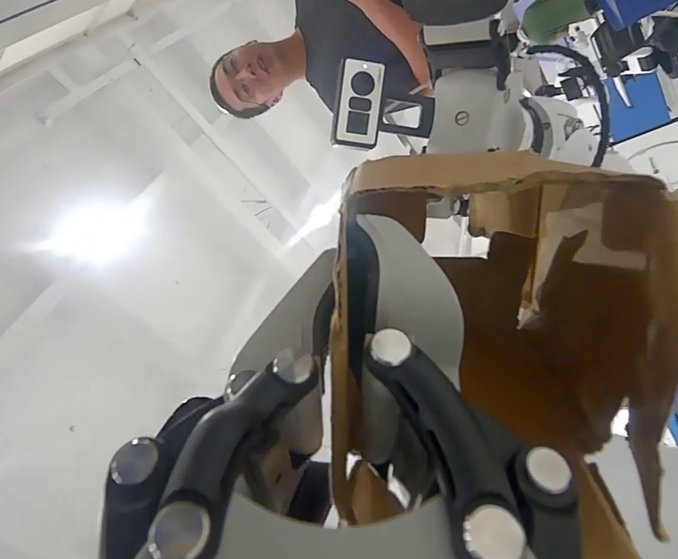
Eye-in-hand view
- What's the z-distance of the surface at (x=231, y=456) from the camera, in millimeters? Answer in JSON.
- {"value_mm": 75}
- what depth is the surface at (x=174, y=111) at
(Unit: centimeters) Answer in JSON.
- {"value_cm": 417.1}
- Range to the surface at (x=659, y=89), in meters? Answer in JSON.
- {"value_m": 3.314}
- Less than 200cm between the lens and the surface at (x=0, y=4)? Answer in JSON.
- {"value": false}
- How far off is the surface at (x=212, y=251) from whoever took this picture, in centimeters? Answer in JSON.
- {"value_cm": 413.9}
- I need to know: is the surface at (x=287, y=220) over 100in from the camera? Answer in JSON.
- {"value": true}
